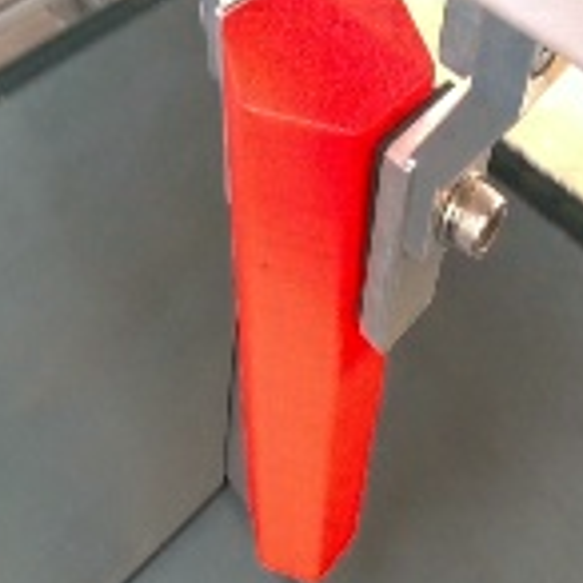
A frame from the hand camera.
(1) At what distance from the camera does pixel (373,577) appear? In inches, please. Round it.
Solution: approx. 13 inches
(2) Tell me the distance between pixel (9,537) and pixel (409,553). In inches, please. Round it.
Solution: approx. 8 inches
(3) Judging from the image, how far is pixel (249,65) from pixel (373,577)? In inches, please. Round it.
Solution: approx. 10 inches
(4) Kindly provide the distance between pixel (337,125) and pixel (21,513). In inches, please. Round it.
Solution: approx. 11 inches
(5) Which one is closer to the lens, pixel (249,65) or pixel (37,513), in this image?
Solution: pixel (249,65)
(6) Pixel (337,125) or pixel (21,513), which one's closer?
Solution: pixel (337,125)
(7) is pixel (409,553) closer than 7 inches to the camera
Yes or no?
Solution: no
